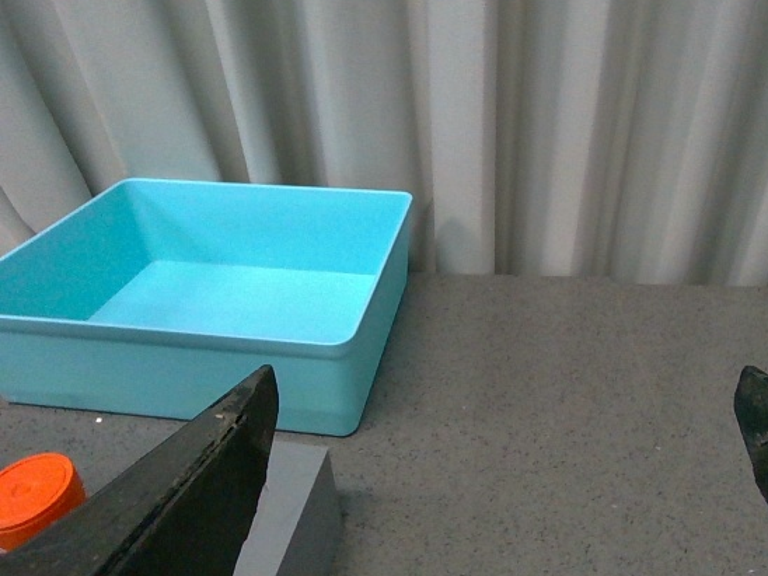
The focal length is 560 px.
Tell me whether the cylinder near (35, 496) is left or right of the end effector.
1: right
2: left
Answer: 2
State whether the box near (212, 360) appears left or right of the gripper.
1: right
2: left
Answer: 2
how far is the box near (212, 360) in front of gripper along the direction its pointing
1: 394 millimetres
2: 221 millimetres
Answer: 2
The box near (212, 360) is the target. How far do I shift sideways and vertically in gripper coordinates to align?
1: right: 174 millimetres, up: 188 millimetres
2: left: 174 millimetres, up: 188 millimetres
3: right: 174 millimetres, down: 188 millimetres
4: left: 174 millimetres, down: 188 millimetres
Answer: 4
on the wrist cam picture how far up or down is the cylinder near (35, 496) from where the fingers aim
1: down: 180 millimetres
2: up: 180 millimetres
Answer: 1
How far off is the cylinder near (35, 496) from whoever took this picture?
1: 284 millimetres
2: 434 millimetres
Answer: 1
